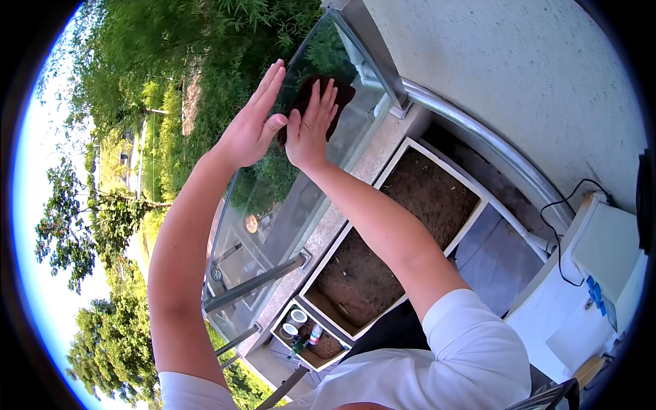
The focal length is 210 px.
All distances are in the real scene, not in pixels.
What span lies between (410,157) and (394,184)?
0.481 feet

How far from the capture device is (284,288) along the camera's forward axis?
1.138 metres

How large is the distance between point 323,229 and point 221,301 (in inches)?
22.06

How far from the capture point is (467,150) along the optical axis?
1.024 meters

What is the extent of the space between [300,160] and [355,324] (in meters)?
1.114

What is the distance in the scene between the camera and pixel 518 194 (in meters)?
0.897

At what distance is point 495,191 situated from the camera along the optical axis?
3.176 ft

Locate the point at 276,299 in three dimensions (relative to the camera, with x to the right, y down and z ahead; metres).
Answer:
(-0.362, 0.609, 1.190)

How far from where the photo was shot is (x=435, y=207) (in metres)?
0.876

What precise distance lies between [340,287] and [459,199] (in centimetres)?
80.9

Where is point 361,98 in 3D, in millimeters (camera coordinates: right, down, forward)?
(198, -747, 1359)

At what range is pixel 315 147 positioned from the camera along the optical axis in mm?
375

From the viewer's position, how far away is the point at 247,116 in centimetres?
25.9

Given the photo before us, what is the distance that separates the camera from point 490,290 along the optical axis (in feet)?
3.190

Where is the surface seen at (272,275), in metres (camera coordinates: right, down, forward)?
(-0.262, 0.313, 0.840)

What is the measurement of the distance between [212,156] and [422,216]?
86.7cm

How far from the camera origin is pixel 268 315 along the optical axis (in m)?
1.283

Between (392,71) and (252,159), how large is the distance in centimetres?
44.8
